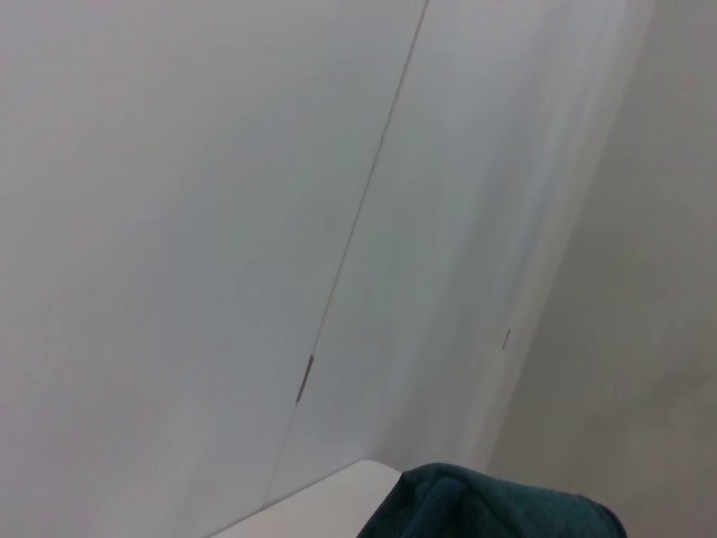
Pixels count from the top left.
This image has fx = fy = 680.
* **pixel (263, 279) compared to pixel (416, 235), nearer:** Pixel (263, 279).
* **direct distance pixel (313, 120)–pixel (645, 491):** 129.1 cm.
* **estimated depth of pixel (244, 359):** 46.7 cm.
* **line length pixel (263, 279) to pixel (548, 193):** 76.7 cm.
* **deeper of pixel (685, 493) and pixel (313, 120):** Pixel (685, 493).
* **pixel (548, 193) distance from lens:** 110.8 cm.
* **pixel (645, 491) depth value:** 142.2 cm.
